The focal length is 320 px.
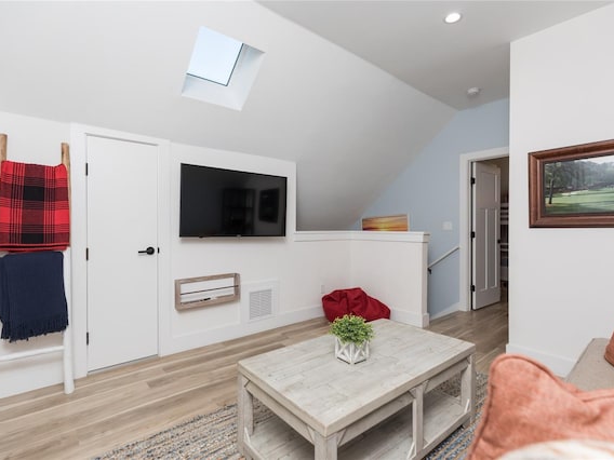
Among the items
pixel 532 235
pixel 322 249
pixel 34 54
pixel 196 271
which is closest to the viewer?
pixel 34 54

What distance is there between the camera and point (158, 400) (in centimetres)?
218

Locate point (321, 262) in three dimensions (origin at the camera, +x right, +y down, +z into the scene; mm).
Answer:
(187, 416, 4076)

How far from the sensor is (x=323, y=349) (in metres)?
1.84

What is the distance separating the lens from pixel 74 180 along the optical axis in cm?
245

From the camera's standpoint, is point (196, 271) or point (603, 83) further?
point (196, 271)

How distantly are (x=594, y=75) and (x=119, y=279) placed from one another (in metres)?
3.94

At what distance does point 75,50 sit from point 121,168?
2.81 feet

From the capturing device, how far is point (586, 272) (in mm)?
2355

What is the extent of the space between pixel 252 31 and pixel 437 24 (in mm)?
1437

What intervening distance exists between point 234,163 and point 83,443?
2466 mm

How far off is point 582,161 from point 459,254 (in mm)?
2142

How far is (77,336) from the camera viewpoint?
97.6 inches

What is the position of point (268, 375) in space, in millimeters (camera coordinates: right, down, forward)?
(-181, 686, 1523)

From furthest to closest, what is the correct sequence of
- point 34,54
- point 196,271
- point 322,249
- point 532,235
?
1. point 322,249
2. point 196,271
3. point 532,235
4. point 34,54

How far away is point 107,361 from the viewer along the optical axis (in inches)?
103

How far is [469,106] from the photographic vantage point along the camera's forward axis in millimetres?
4181

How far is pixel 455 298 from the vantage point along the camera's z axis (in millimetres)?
4390

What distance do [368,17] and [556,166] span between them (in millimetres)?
1857

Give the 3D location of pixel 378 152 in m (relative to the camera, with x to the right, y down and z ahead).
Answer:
(0.98, -1.05, 4.36)

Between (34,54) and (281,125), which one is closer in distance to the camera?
(34,54)

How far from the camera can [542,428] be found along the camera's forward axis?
47 cm

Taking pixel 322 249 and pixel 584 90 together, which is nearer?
pixel 584 90
